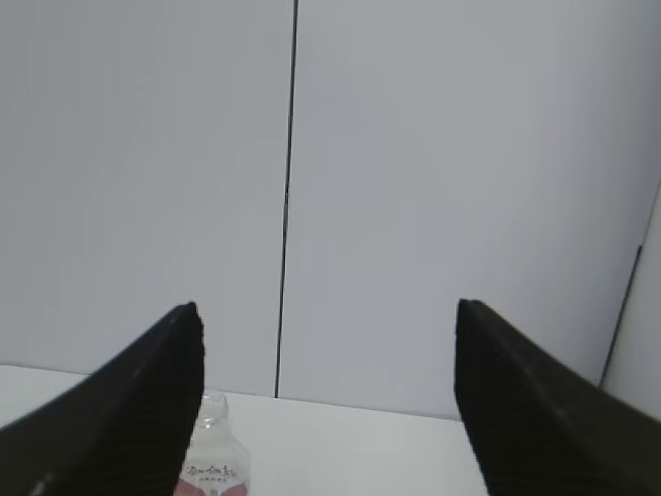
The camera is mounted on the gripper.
Quick one: depth of the surface at (37, 400)?
60.5 cm
Quick one: depth of the surface at (355, 392)?
63.8 cm
Quick one: depth of the surface at (118, 55)?
52.1 cm
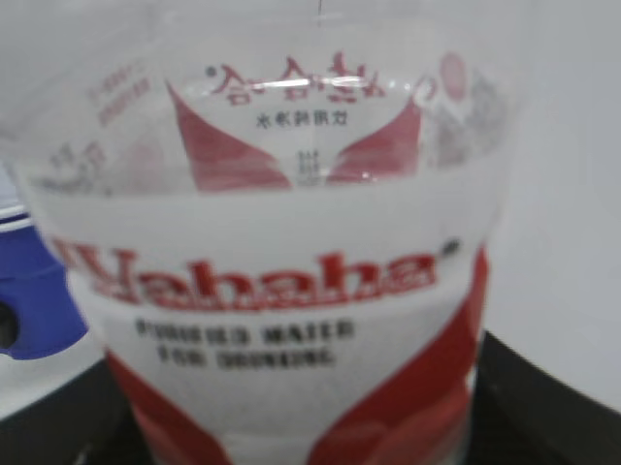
Quick one: depth of the surface at (571, 60)?
26.6 cm
Quick one: depth of the surface at (102, 430)?
6.4 cm
Quick one: depth of the surface at (530, 414)?
6.6 cm
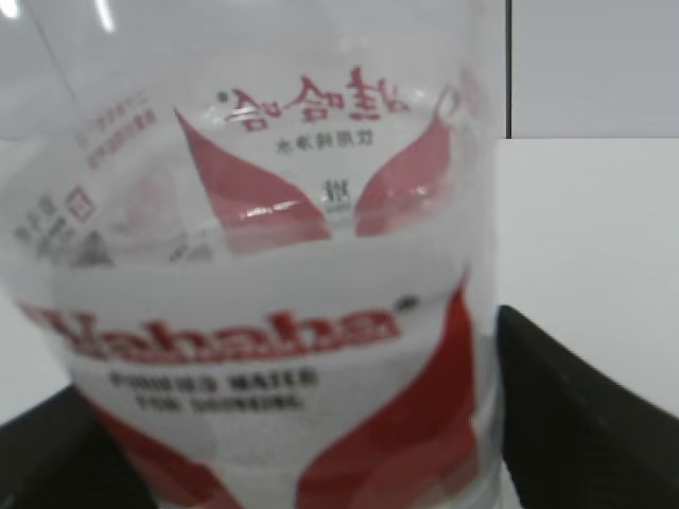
Quick one: depth of the surface at (570, 273)?
24.7 cm
Quick one: depth of the surface at (523, 243)?
27.0 cm
Quick one: depth of the surface at (472, 89)?
34.9 cm
